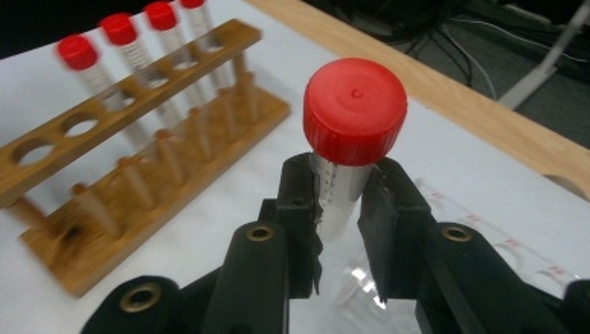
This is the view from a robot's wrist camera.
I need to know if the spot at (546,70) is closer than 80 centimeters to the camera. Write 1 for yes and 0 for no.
0
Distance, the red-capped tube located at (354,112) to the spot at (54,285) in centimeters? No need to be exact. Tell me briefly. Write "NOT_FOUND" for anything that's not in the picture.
28 centimeters
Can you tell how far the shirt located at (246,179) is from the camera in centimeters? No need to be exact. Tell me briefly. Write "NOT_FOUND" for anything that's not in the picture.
NOT_FOUND
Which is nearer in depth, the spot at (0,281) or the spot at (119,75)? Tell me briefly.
The spot at (0,281), by the look of it.
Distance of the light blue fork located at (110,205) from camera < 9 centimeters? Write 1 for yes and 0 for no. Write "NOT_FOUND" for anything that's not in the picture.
NOT_FOUND
